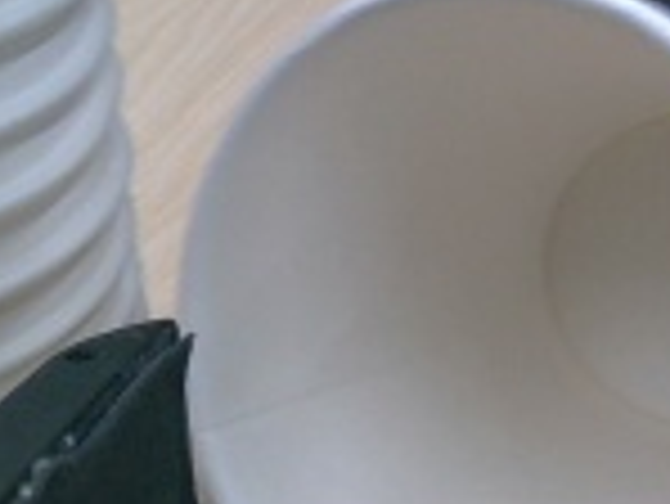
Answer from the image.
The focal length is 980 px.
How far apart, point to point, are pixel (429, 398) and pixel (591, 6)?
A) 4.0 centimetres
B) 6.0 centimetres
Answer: B
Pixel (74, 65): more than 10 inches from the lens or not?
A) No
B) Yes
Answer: A
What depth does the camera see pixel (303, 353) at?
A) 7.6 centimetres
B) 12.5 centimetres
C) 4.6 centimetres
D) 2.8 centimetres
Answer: B
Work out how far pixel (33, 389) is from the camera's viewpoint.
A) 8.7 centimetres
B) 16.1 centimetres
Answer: A
